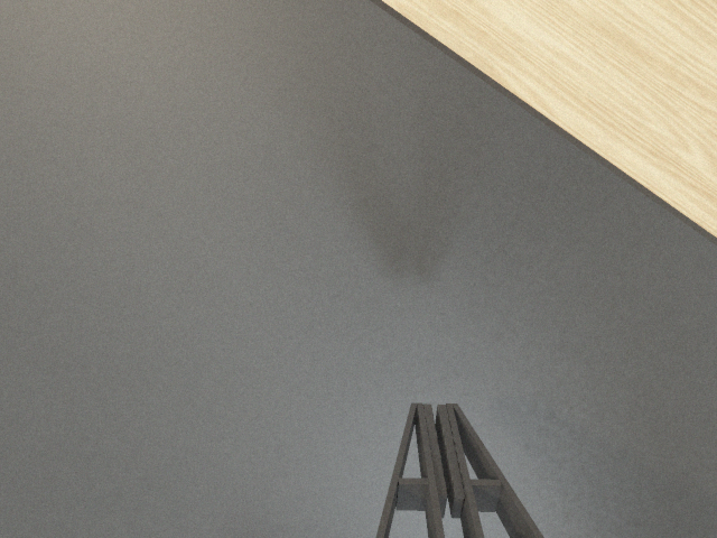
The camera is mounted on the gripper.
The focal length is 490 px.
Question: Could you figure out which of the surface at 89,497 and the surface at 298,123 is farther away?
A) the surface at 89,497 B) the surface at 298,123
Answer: A) the surface at 89,497

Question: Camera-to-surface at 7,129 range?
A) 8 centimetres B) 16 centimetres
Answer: B) 16 centimetres

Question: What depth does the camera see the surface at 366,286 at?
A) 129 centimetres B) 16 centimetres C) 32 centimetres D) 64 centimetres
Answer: B) 16 centimetres

